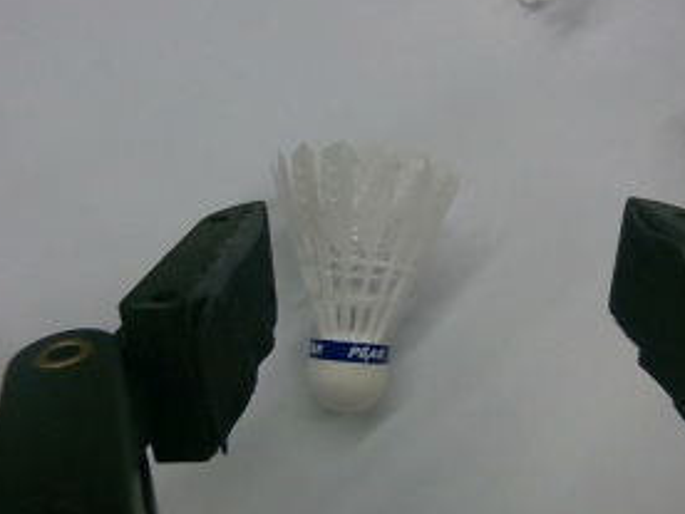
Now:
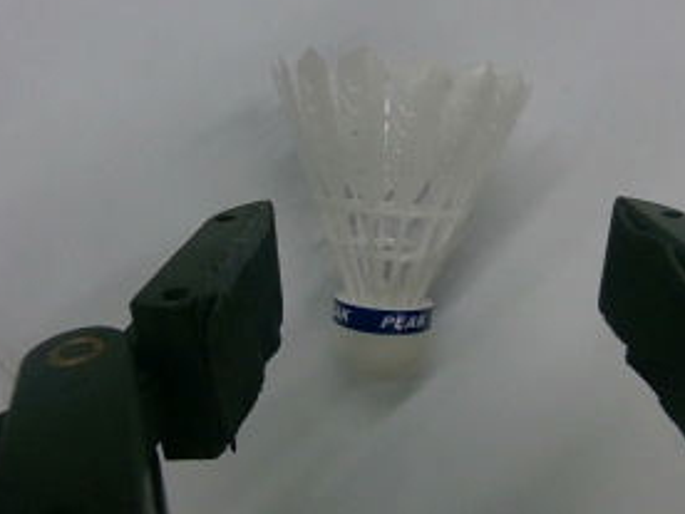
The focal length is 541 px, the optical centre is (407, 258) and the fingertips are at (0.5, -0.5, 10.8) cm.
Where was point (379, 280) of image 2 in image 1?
[347, 319]
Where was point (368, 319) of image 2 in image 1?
[338, 349]
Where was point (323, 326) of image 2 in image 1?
[301, 368]
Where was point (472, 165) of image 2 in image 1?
[419, 229]
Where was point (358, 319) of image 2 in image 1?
[330, 350]
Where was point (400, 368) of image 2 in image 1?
[366, 395]
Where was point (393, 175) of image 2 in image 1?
[360, 234]
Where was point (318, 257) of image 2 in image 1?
[301, 312]
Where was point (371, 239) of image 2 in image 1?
[341, 283]
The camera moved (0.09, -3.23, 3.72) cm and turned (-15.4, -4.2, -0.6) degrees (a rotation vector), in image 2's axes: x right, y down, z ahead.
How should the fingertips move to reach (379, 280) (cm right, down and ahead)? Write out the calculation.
Match in image 1: (347, 319)
Lens distortion: small
With the camera's turn undone = (347, 319) rotated by (15.4, 4.2, 0.6) degrees = (387, 172)
Parallax in y = 172 - 280 = -108 px
Pixels from centre = 172 - 258 = -86 px
Depth = (focal length * move down - pixels from centre * move ahead) / parallax = (541 * (-3.23) - (-86) * 3.72) / (-108) = (-1747.43 - (-319.92)) / (-108) = -1427.51 / (-108) = 13.2 cm
Right of the camera = (x - centre x) * depth / focal length = (379 - 407) * 13.2 / 541 = -0.7 cm
Down from the camera = (y - centre y) * depth / focal length = (280 - 258) * 13.2 / 541 = 0.5 cm
From the fingertips = (right, down, depth) - fingertips = (-0.7, 0.5, 13.2) - (0.5, -0.5, 10.8) = (-1.2, 1.0, 2.4) cm
Would the fingertips close on that exact spot? no
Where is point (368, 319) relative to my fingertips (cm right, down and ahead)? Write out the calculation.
Match in image 1: (338, 349)
Lens distortion: small
With the camera's turn undone = (338, 349) rotated by (15.4, 4.2, 0.6) degrees = (378, 202)
Parallax in y = 202 - 319 = -117 px
Pixels from centre = 202 - 258 = -56 px
Depth = (focal length * move down - pixels from centre * move ahead) / parallax = (541 * (-3.23) - (-56) * 3.72) / (-117) = (-1747.43 - (-208.32)) / (-117) = -1539.11 / (-117) = 13.2 cm
Right of the camera = (x - centre x) * depth / focal length = (368 - 407) * 13.2 / 541 = -1.0 cm
Down from the camera = (y - centre y) * depth / focal length = (319 - 258) * 13.2 / 541 = 1.5 cm
From the fingertips = (right, down, depth) - fingertips = (-1.0, 1.5, 13.2) - (0.5, -0.5, 10.8) = (-1.5, 2.0, 2.4) cm
Would the fingertips close on that exact spot? no
